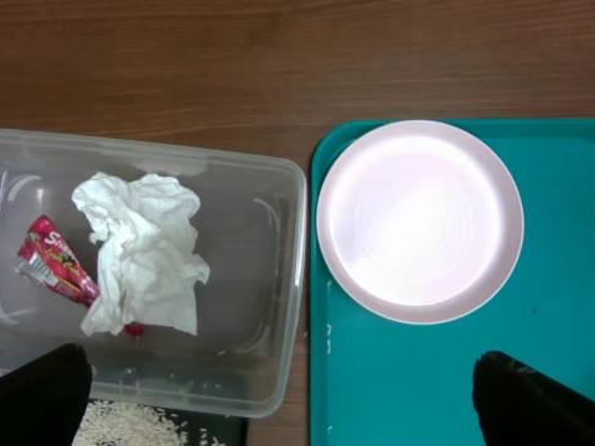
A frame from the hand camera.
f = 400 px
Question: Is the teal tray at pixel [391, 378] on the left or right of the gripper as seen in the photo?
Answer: Right

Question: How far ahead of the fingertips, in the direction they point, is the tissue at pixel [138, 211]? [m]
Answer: 0.247 m

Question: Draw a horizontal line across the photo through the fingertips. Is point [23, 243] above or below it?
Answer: Above

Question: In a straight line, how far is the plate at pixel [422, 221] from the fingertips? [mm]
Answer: 320 mm

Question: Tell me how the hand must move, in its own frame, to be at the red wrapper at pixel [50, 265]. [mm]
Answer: 205 mm to the left, then 116 mm down, then 229 mm forward

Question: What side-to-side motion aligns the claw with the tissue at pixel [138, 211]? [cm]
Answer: 12.6 cm to the left

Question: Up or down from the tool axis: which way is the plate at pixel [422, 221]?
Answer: Down

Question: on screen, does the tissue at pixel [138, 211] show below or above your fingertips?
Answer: Above

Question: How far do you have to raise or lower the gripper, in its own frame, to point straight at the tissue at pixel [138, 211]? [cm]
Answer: 7.1 cm down

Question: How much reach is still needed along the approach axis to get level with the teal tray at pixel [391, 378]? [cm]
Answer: 20.1 cm

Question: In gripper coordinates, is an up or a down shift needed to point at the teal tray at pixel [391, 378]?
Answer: Down

